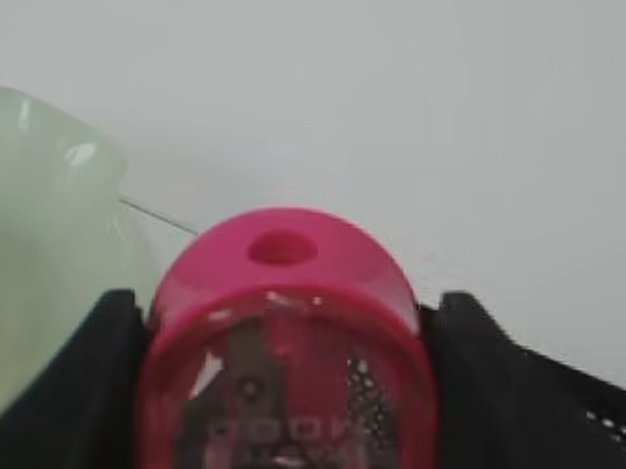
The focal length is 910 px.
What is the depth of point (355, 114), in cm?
42.4
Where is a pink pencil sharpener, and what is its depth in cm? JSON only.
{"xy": [284, 382], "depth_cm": 10.1}
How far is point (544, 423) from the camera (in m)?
0.085
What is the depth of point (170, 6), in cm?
51.9
